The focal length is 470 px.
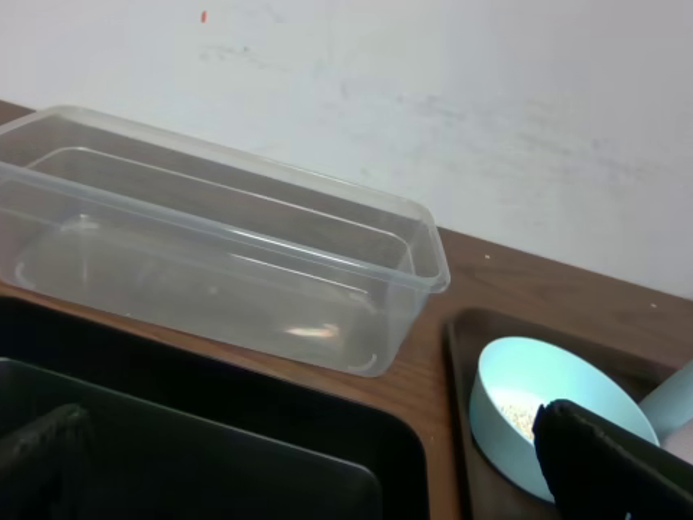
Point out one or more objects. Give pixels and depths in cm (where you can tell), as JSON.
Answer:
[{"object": "black tray", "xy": [142, 421], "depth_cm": 26.5}, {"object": "clear tub", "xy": [205, 239]}]

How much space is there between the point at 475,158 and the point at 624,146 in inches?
6.74

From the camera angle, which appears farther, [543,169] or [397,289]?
[543,169]

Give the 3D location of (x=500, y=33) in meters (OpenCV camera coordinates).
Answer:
(0.166, -0.245, 0.517)

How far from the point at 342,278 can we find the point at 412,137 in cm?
33.0

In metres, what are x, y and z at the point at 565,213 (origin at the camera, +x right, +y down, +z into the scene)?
(0.278, -0.060, 0.616)

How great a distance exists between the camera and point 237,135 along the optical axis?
58.0 centimetres

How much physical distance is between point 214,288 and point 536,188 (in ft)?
1.474

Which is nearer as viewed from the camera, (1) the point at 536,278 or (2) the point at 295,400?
(2) the point at 295,400

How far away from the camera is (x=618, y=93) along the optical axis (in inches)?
21.37

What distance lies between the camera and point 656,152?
22.60 inches

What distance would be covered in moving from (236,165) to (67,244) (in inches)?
5.94

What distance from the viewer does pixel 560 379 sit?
37.3 cm

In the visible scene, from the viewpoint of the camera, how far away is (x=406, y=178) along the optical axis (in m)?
0.600

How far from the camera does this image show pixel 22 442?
2.78 inches

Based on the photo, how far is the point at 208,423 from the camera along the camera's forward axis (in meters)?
0.278

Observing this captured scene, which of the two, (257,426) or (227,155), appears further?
(227,155)

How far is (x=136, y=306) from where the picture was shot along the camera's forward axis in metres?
0.324
